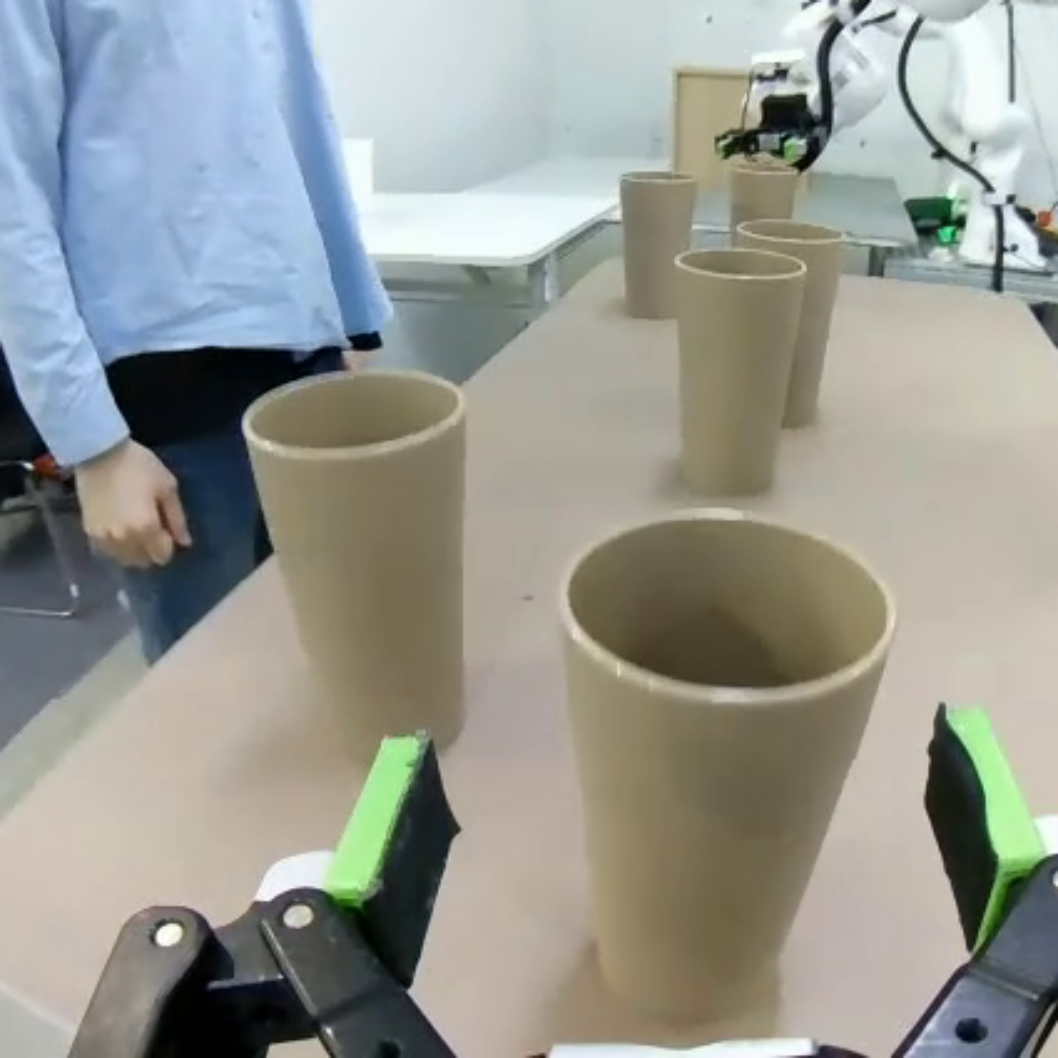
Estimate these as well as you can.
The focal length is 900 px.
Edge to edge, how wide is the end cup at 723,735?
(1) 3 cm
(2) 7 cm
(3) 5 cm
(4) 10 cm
2
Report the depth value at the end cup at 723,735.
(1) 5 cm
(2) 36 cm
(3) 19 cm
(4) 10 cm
3
